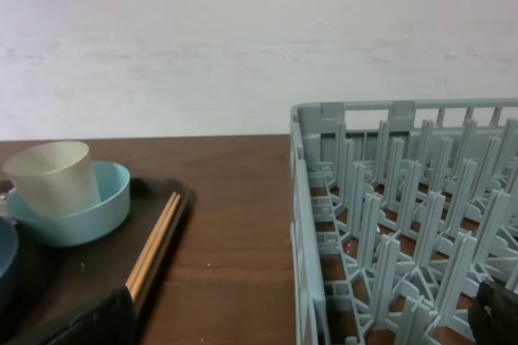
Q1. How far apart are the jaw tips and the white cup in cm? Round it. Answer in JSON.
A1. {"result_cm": 34}

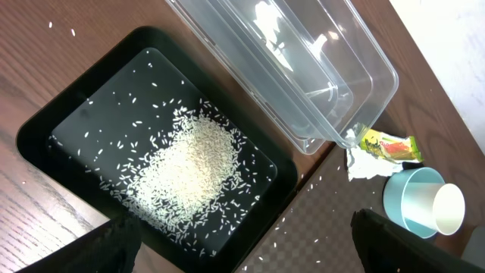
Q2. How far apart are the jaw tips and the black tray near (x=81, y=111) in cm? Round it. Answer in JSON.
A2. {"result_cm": 26}

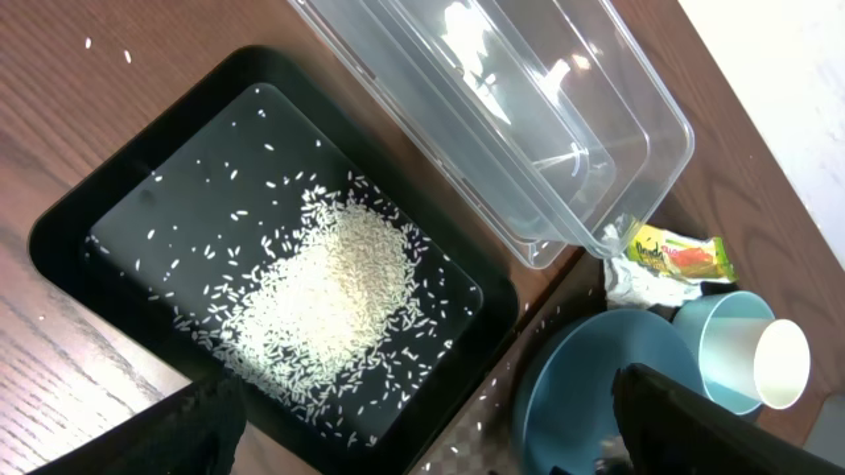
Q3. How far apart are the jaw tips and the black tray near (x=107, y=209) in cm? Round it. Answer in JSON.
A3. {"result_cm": 27}

